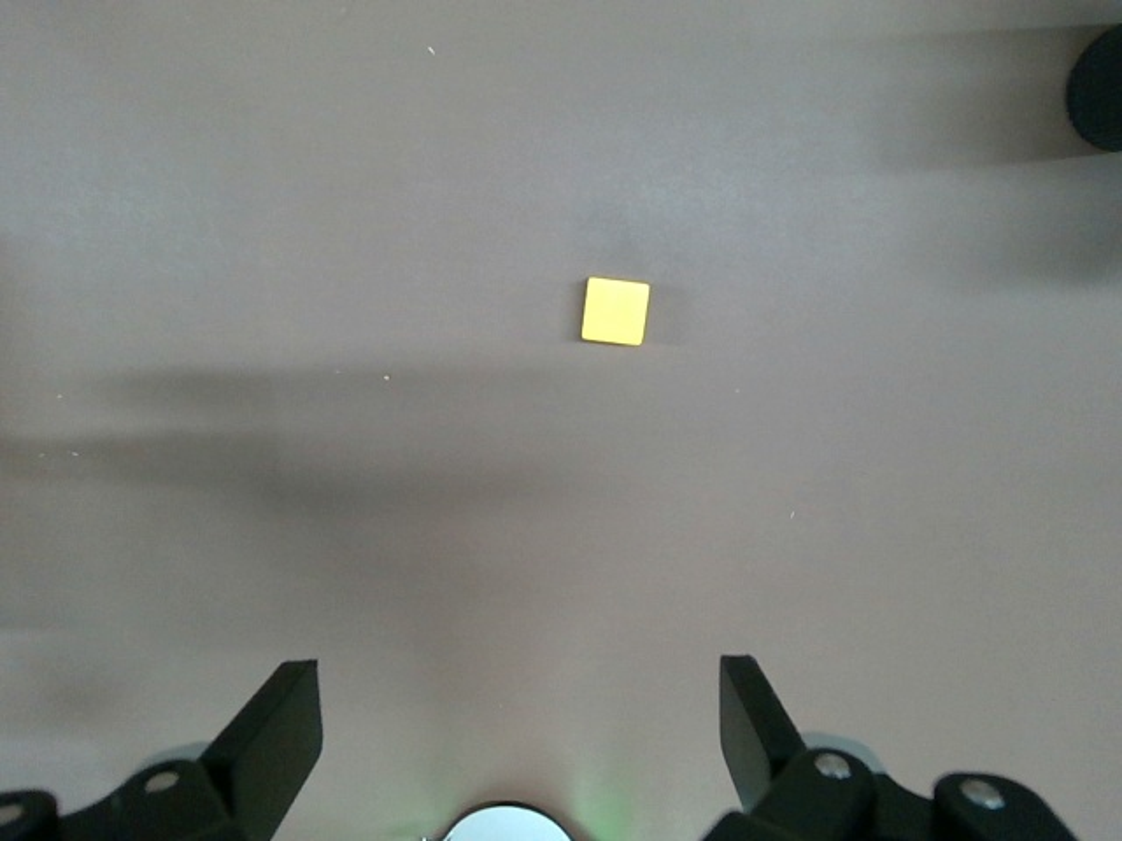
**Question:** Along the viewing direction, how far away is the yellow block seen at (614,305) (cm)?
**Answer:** 55.1 centimetres

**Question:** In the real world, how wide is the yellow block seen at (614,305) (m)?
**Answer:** 0.048 metres

